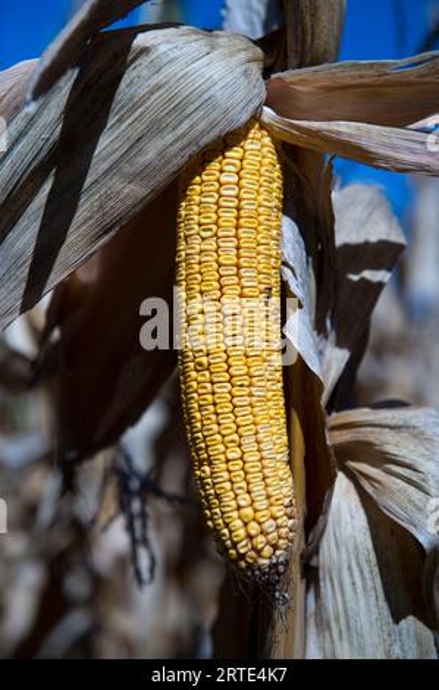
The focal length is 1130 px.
width of the corn cob located at (234, 350): 1.6 inches.
the corn cob located at (234, 350) length: 7.3 inches.
depth reading for the corn cob located at (234, 350): 18.8 inches.
